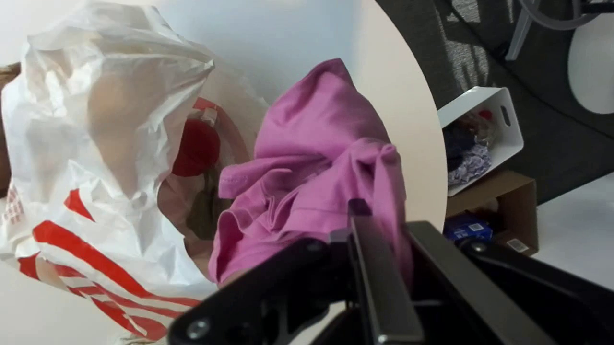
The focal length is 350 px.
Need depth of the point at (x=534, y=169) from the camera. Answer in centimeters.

approximately 162.8 cm

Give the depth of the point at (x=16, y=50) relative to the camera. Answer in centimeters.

approximately 43.3 cm

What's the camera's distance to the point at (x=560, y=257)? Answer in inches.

approximately 54.4 in

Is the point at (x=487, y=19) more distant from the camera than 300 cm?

no

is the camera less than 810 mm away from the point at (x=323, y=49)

yes

